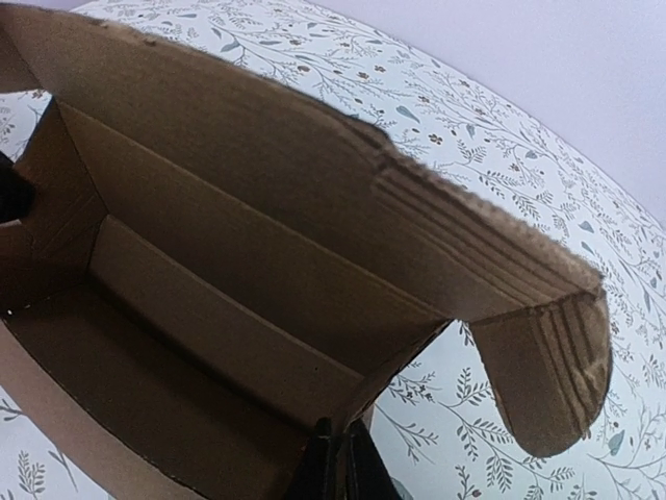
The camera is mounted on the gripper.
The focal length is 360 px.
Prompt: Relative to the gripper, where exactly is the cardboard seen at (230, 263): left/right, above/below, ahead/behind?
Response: Left 4.2 centimetres, up 2.4 centimetres, forward 6.0 centimetres

